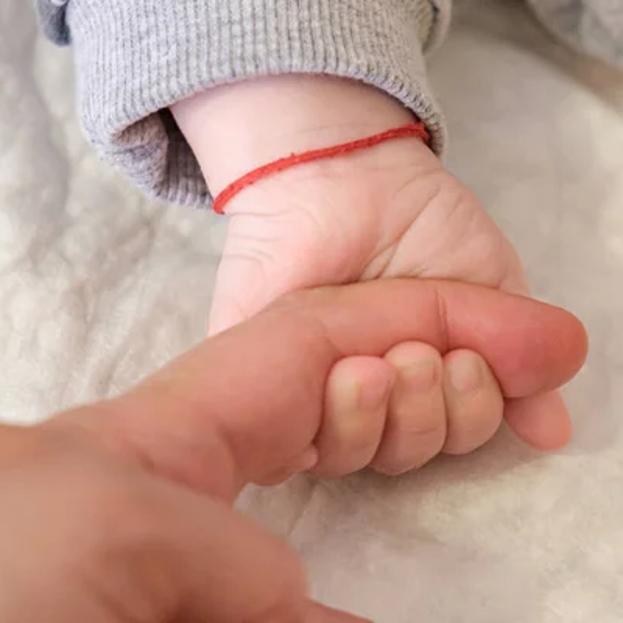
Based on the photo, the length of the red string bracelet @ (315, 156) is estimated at 39 mm.
